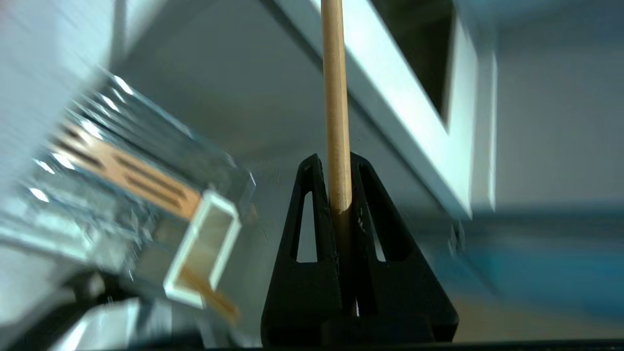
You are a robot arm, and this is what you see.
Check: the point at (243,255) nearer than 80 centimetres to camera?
Yes
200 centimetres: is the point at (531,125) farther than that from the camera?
No
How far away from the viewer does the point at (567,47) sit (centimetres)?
About 69.8 centimetres
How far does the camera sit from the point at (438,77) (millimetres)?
About 714 millimetres
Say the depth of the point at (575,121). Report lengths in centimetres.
About 62.0 centimetres
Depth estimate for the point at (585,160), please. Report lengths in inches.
About 22.8 inches
